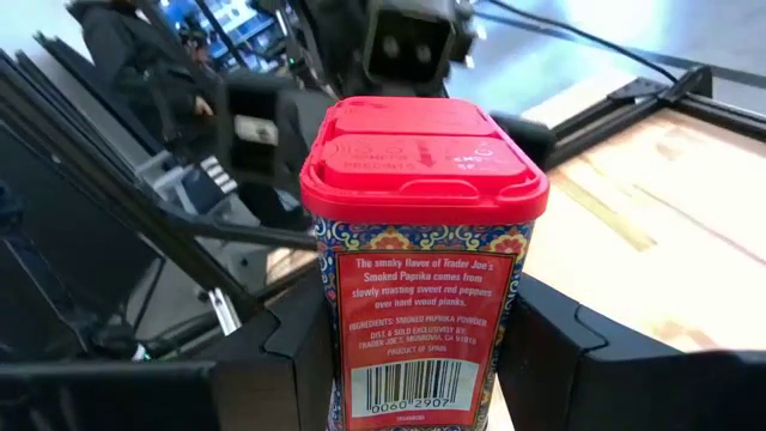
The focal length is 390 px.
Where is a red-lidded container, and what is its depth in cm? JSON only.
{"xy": [424, 187], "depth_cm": 7.0}
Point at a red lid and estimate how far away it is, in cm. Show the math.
Location: (415, 162)
Endpoints: (309, 159), (533, 163)
Span in pixels = sqrt((533 - 309)**2 + (163 - 159)**2) = 224 px
Actual span ~ 4.4 cm
Distance = focal length * actual span / span in pixels = 390 * 4.4 / 224 = 7.7 cm
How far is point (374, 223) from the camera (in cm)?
7.4
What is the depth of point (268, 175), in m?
0.217
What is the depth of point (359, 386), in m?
0.091
